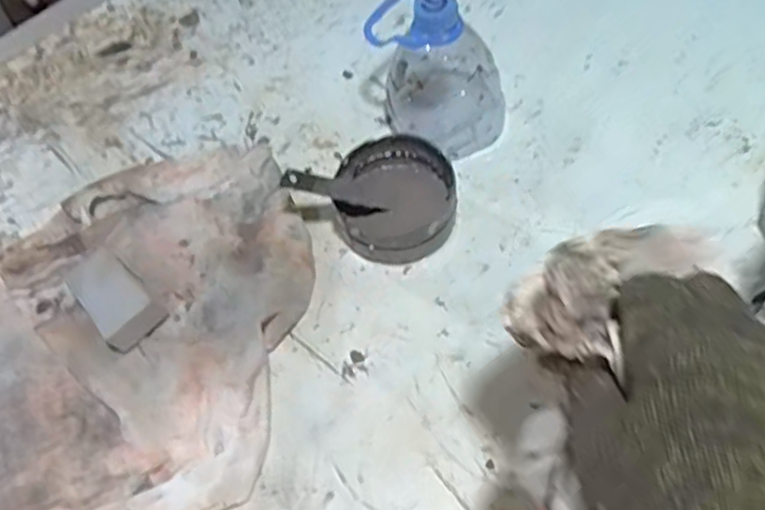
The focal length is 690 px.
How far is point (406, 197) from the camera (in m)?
0.50
